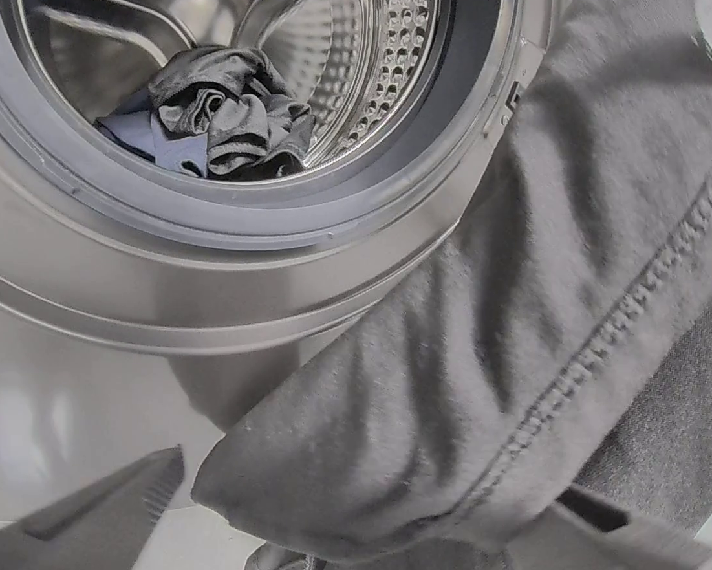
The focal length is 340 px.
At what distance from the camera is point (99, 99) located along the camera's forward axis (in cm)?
28.3

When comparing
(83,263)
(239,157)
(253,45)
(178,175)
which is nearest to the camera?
(83,263)

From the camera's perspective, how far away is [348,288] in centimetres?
23.7

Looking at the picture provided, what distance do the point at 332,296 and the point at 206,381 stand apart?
0.10 m

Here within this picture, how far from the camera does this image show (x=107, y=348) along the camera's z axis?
15.0 cm

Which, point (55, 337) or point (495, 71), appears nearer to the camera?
point (55, 337)

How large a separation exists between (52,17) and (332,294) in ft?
1.42

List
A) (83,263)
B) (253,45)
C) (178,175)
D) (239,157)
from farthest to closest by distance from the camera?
(253,45)
(239,157)
(178,175)
(83,263)

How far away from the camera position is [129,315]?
0.15m

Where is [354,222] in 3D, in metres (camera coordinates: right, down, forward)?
(-0.001, -0.040, 0.210)

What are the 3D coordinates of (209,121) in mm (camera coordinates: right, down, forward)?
(-119, -136, 245)

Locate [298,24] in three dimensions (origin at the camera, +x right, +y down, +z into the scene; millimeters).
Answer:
(-67, -336, 361)

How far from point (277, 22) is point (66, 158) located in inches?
14.17

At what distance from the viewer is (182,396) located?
0.654ft

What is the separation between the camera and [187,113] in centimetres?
24.2

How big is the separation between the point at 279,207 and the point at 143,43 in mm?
305

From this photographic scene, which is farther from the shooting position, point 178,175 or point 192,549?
point 192,549

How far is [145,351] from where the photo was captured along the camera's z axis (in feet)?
0.54

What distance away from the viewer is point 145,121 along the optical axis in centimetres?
25.6

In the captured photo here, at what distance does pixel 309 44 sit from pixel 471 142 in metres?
0.30

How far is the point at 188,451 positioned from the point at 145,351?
0.395 ft

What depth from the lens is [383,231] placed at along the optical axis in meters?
0.23

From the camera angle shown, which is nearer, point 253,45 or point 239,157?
point 239,157
